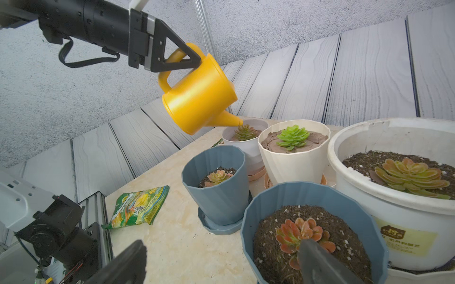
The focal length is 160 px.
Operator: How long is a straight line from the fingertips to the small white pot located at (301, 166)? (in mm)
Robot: 228 mm
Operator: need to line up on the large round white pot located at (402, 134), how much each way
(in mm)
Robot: 262 mm to the right, 4 mm up
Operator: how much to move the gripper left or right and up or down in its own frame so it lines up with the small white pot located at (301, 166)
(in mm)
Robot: 132 mm to the right, 58 mm down
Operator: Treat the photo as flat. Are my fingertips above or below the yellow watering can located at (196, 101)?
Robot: below
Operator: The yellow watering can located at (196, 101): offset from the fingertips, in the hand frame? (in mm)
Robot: 51 mm to the left, 36 mm up, 227 mm forward
